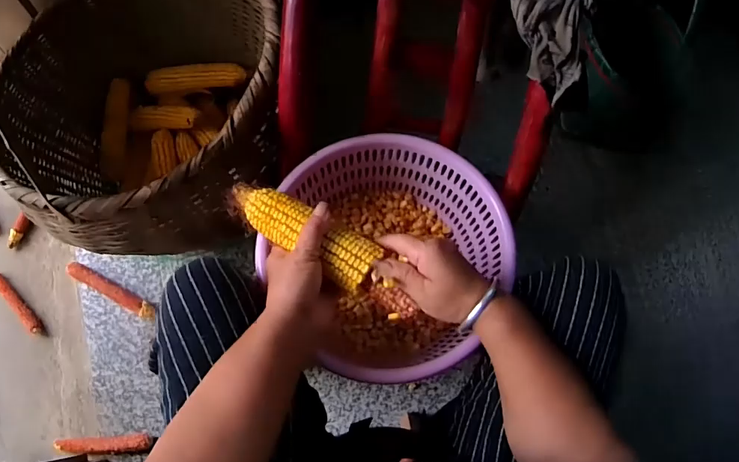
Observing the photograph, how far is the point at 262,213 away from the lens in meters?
0.452

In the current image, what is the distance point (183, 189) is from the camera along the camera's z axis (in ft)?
1.639

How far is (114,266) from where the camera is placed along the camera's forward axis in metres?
0.838

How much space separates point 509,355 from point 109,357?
76.3cm

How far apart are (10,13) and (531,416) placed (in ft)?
3.228

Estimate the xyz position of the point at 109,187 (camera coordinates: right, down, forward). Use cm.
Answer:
(-53.3, -8.0, 84.4)

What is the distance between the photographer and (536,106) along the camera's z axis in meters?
0.483

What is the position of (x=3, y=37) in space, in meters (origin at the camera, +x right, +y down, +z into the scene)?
(-0.669, -0.349, 0.601)

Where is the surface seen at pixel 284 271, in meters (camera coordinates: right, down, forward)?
(-0.075, 0.037, 0.408)

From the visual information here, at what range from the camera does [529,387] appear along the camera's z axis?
35.6 cm

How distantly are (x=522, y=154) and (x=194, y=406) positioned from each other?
43.5 cm

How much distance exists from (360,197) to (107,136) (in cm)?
55.8

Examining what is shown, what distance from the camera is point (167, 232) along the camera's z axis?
54.7cm

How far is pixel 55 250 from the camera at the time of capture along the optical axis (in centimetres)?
85.9

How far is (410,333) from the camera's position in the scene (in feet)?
1.862

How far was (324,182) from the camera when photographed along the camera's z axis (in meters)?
0.585

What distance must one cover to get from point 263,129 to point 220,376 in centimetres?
32.0

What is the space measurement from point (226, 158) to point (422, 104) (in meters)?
0.243
